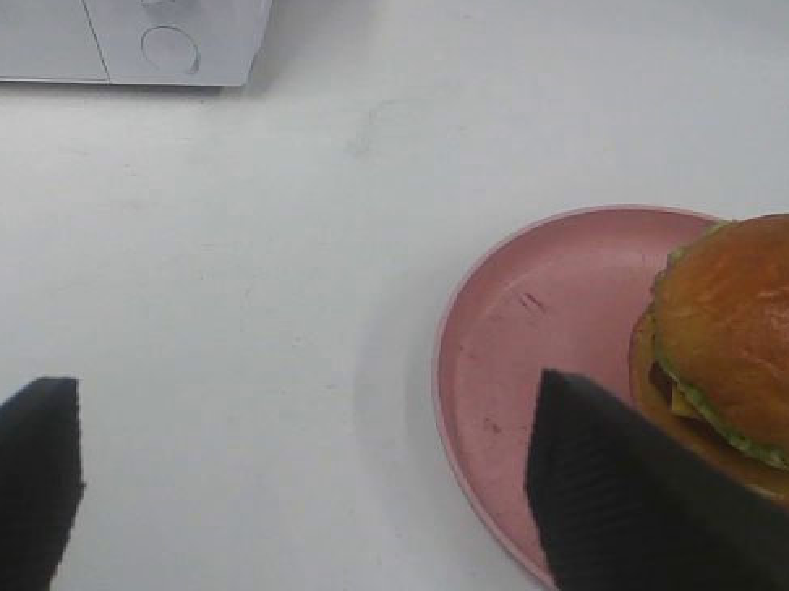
**Question:** What forward advance puts the fingertips level with the burger at (746, 335), in cm? Round it. Just the number.
**Answer:** 16

**Question:** What lateral correction lines the TCP up with the burger at (746, 335), in cm? Round it. Just the number. Use signs: + is right.
**Answer:** 16

